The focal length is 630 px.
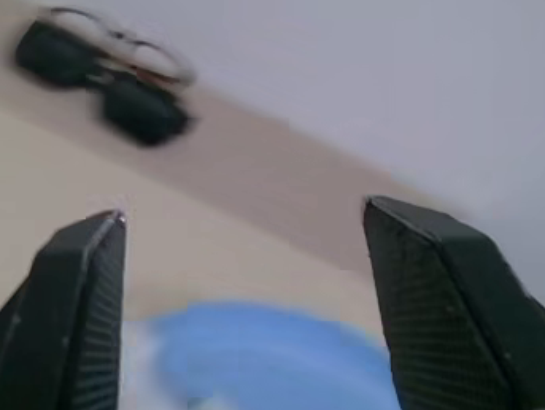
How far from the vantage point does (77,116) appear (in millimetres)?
444

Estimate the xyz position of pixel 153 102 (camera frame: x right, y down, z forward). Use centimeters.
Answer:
(-8.8, -7.7, 46.4)

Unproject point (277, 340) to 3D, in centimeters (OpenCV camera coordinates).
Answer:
(0.2, 6.5, 31.1)

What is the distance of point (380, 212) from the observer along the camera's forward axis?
0.331ft

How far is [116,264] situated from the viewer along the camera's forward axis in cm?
9.6

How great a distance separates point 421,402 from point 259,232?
349 mm

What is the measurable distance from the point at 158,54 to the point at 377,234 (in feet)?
1.699

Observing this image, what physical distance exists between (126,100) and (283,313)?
22.3 cm

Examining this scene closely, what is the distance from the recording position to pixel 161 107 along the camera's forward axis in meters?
0.466

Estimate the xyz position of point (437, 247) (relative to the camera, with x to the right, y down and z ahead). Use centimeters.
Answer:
(2.0, 0.5, 8.0)

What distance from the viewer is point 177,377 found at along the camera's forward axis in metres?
0.255

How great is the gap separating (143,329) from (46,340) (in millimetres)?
188

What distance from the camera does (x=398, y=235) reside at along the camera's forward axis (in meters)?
0.092

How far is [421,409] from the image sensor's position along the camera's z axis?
8.4cm

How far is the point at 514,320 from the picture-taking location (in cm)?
7.0

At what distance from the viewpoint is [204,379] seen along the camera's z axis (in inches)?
10.55
